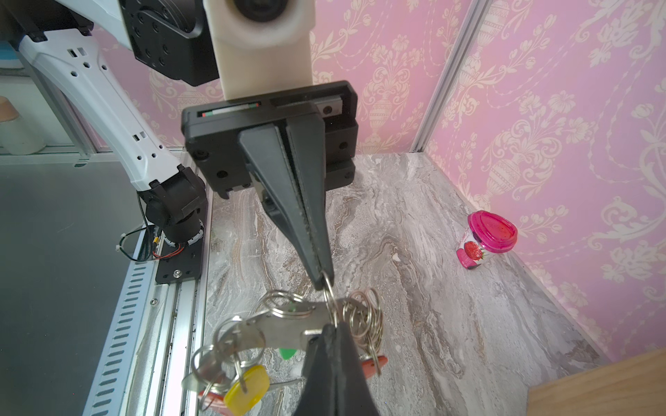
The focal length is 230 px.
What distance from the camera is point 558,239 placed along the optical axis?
0.531 metres

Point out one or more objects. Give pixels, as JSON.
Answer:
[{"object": "yellow tag", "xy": [252, 389]}]

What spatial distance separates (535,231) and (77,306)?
3.034 feet

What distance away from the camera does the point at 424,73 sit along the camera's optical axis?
2.458ft

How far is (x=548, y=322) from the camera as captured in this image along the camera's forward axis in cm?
48.2

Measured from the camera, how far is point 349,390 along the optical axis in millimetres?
62

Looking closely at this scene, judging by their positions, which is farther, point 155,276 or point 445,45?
point 445,45

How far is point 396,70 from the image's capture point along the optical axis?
71.5cm

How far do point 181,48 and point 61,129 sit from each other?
0.681m

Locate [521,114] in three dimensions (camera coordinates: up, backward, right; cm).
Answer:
(20.5, -58.5, 46.6)

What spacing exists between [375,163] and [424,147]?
27.0cm

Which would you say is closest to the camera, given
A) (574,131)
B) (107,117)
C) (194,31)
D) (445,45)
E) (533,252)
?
(194,31)

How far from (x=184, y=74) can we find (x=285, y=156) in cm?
14.3

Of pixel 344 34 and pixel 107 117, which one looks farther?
pixel 344 34

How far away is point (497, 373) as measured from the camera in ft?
1.316

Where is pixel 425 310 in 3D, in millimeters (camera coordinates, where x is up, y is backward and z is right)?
(-199, -458, 178)

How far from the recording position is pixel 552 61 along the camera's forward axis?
0.517 meters

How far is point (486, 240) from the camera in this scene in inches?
18.62
